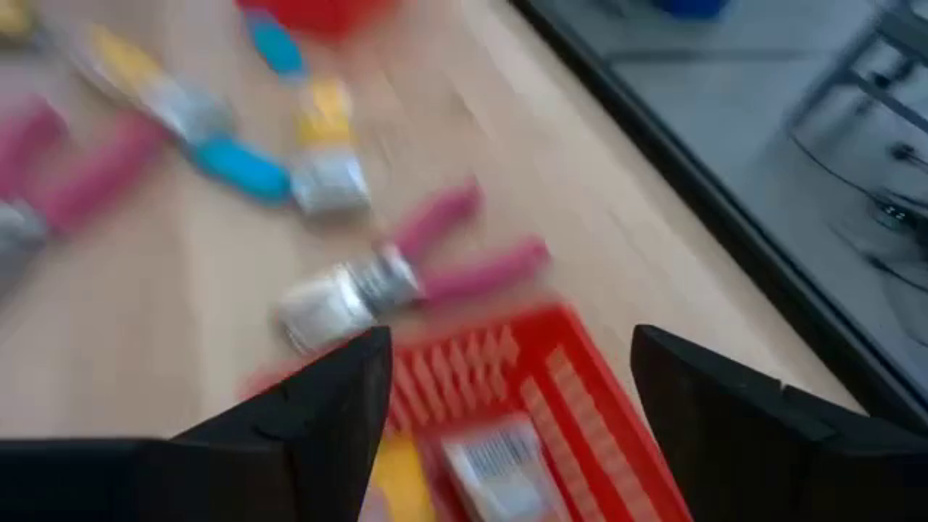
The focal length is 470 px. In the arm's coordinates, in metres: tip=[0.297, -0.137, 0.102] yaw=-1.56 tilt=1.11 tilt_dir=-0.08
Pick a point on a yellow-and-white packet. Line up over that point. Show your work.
Yellow-and-white packet: pixel (493, 467)
Going straight down, the gripper lands at: (455, 461)
Error right in the image ≈ 0.014 m
Error up in the image ≈ -0.002 m
Image right, in the arm's axes = (cos(yaw), sin(yaw)) = (cos(-1.56), sin(-1.56)) = (0.011, -1.000)
Image up, in the arm's axes = (-sin(yaw), cos(yaw)) = (1.000, 0.011)
Move = error right × image right + error up × image up = 0.014 × (0.011, -1.000) + (-0.002) × (1.000, 0.011) = (-0.002, -0.014) m
New position = tip + move = (0.297, -0.137) + (-0.002, -0.014) = (0.295, -0.151) m
Distance to move = √((-0.002)² + (-0.014)²) = 0.014 m
Lined up before the move (within 0.02 m)? 0.014 < 0.02, so yes
